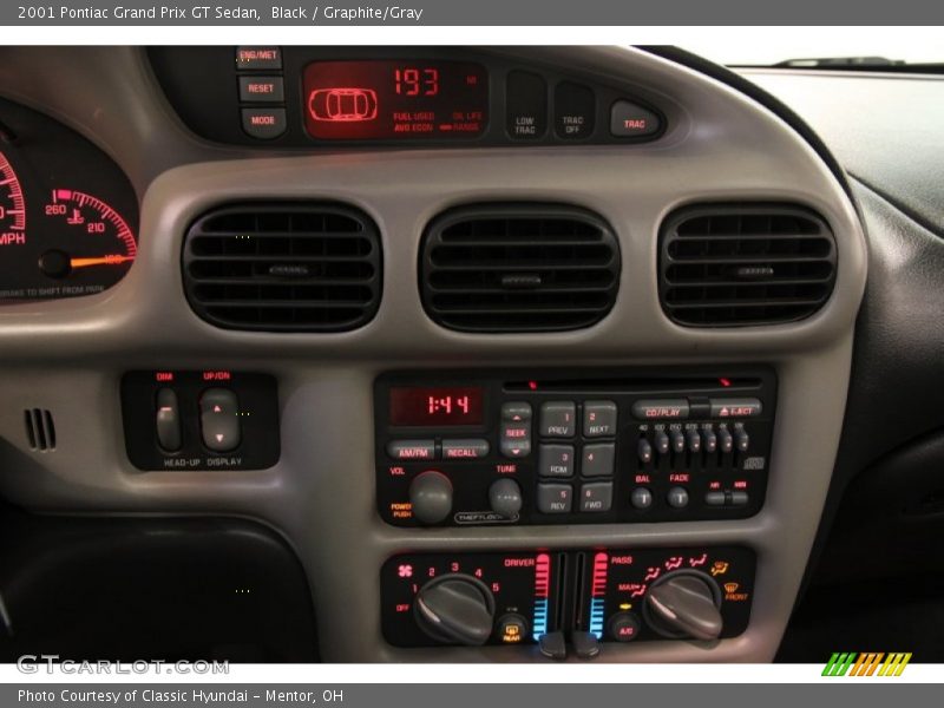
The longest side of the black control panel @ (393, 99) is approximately 25.7 centimeters.
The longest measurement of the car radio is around 20.9 centimeters.
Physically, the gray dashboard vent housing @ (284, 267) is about 9.7 centimeters in length.
